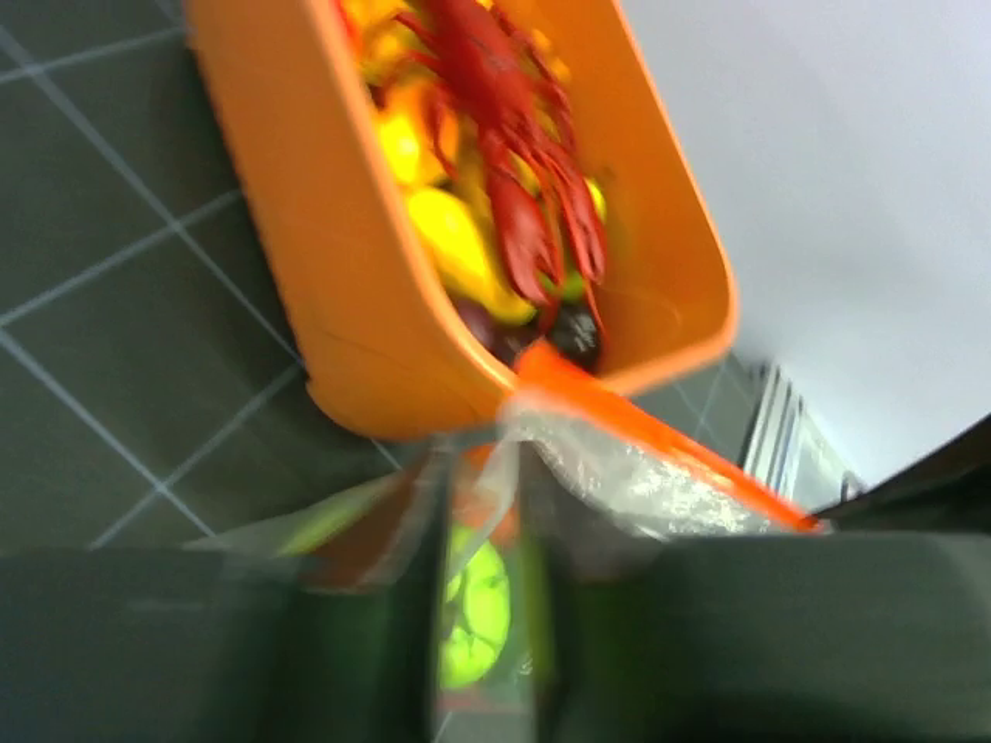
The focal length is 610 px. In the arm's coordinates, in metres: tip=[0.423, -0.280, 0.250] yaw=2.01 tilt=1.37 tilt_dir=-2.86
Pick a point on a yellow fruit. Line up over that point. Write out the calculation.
Yellow fruit: at (466, 262)
Going straight down, the gripper lands at: (214, 563)
Gap right in the image ≈ 0.102 m
Gap up in the image ≈ 0.189 m
Image right, in the arm's axes = (cos(yaw), sin(yaw)) = (cos(2.01), sin(2.01)) = (-0.425, 0.905)
Image up, in the arm's axes = (-sin(yaw), cos(yaw)) = (-0.905, -0.425)
Move = gap right × image right + gap up × image up = 0.102 × (-0.425, 0.905) + 0.189 × (-0.905, -0.425) = (-0.214, 0.012) m
Target = tip + move = (0.423, -0.280) + (-0.214, 0.012) = (0.209, -0.268) m
Distance to move = √((-0.214)² + 0.012²) = 0.214 m
Lined up to begin with (within 0.02 m)? 0.214 ≥ 0.02, so no
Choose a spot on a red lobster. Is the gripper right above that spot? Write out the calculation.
Red lobster: at (476, 47)
Going straight down, the gripper lands at: (214, 563)
Gap right in the image ≈ 0.069 m
Gap up in the image ≈ 0.314 m
Image right, in the arm's axes = (cos(yaw), sin(yaw)) = (cos(2.01), sin(2.01)) = (-0.425, 0.905)
Image up, in the arm's axes = (-sin(yaw), cos(yaw)) = (-0.905, -0.425)
Move = gap right × image right + gap up × image up = 0.069 × (-0.425, 0.905) + 0.314 × (-0.905, -0.425) = (-0.313, -0.071) m
Target = tip + move = (0.423, -0.280) + (-0.313, -0.071) = (0.110, -0.351) m
Distance to move = √((-0.313)² + (-0.071)²) = 0.321 m
Lined up (within 0.02 m)? 0.321 ≥ 0.02, so no
